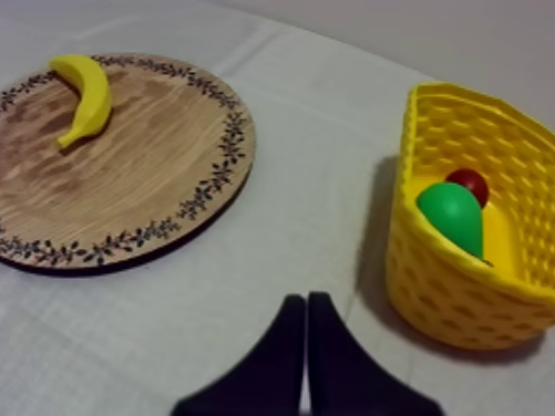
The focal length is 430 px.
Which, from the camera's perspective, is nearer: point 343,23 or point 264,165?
point 264,165

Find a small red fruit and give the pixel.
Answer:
(472, 183)

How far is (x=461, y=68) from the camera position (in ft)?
1.84

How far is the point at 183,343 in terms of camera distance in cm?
26.7

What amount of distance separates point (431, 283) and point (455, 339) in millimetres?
60

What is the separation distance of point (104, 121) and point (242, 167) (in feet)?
0.47

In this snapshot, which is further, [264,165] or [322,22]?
[322,22]

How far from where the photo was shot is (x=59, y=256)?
28.1 cm

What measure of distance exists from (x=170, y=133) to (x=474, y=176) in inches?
11.41

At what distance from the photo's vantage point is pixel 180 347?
265 millimetres

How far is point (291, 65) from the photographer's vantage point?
529 mm

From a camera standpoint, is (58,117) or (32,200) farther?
(58,117)

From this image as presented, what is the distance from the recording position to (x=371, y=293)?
0.32m

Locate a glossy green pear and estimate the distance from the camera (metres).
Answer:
(455, 216), 0.317 metres

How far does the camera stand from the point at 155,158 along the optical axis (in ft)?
1.22

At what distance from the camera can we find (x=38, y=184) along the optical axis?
330 mm

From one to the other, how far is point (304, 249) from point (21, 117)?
1.043 ft

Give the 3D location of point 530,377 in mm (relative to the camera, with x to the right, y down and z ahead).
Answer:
(198, 137, 281)

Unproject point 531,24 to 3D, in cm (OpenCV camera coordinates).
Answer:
(34.7, -26.0, 48.5)
